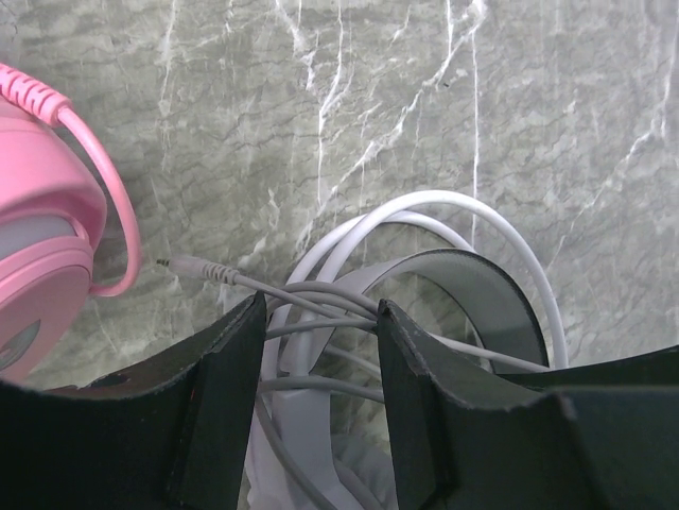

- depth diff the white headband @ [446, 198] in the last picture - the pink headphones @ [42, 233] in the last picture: 4.1 inches
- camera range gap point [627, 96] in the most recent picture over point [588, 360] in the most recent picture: 1.9 inches
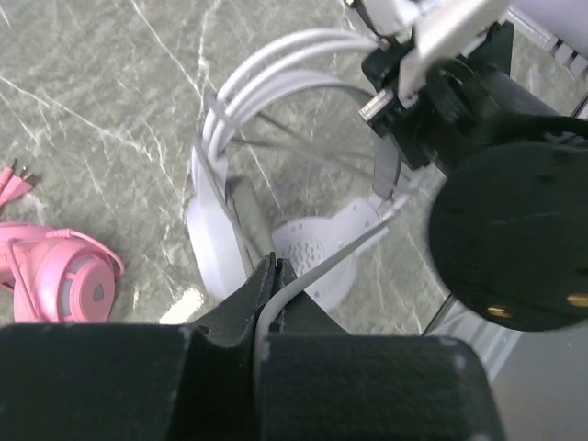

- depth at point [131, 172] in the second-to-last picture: 7.0 inches
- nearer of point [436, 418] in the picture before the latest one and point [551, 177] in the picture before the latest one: point [436, 418] in the picture before the latest one
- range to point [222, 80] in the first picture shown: 7.8 inches
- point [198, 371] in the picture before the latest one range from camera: 3.2 inches
